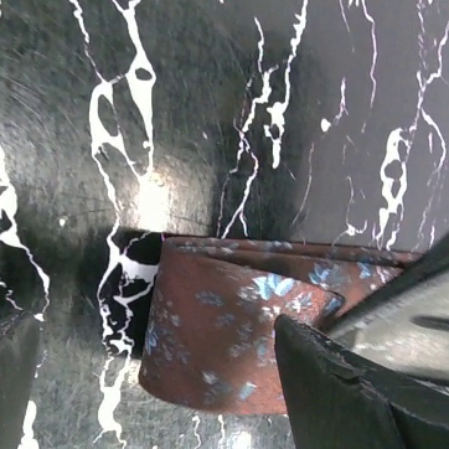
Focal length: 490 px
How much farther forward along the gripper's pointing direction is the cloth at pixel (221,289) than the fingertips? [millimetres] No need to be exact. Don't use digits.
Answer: Eleven millimetres
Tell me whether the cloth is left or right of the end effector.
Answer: Right
